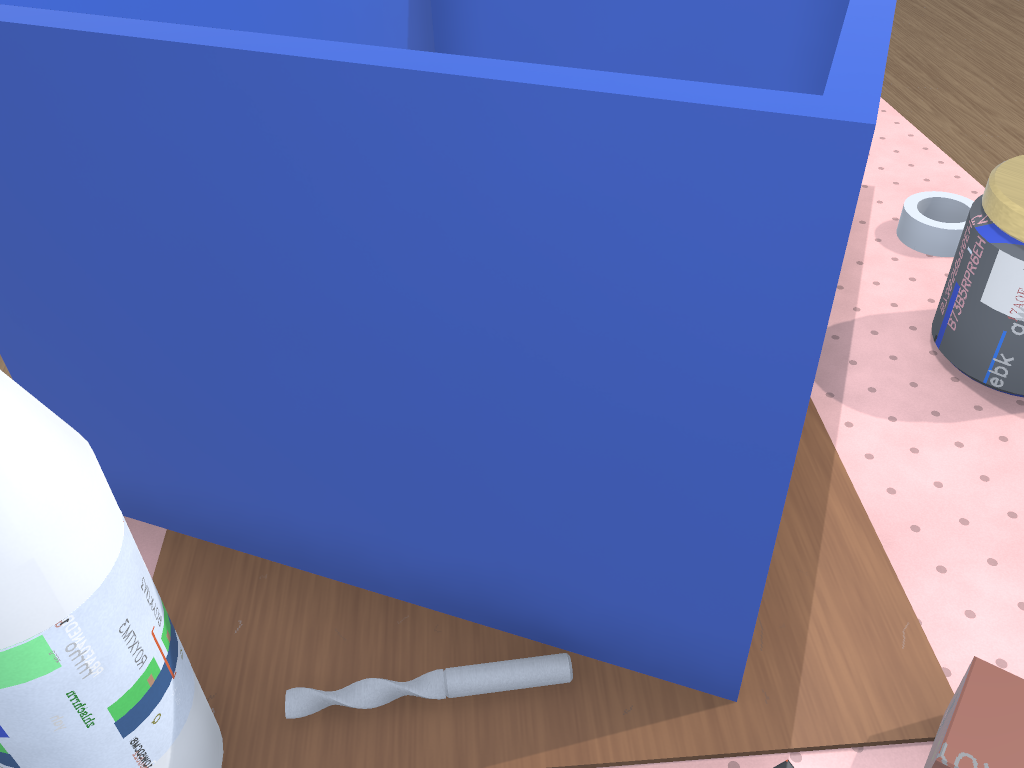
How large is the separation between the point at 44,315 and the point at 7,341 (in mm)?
32

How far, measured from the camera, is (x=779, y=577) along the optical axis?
1.214 ft

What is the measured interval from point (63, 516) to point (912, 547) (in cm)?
32.4

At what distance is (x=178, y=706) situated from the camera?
0.28 meters

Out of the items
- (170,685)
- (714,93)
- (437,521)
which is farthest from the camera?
(437,521)

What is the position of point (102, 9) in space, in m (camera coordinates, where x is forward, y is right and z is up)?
(0.357, -0.161, 0.147)

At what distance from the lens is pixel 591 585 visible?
0.32 metres

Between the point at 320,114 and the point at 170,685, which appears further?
the point at 170,685

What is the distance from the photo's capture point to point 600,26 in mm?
589

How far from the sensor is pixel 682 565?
293 millimetres

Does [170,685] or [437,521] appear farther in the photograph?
[437,521]

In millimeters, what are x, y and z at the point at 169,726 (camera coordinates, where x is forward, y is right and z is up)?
(276, -104, -104)

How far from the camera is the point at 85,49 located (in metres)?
0.25

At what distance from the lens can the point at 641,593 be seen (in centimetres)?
30.9

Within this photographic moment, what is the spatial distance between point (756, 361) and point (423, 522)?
145mm

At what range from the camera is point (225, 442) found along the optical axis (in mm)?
342

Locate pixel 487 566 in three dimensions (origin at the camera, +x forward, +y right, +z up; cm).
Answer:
(33.1, -0.9, -6.6)

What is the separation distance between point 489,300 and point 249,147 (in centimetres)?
7.8

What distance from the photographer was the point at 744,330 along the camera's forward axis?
229 millimetres

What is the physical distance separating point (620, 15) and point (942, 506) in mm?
361

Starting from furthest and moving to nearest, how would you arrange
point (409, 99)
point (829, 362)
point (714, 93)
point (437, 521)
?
point (829, 362) → point (437, 521) → point (409, 99) → point (714, 93)

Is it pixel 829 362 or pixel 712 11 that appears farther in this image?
pixel 712 11

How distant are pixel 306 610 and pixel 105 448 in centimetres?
10.7
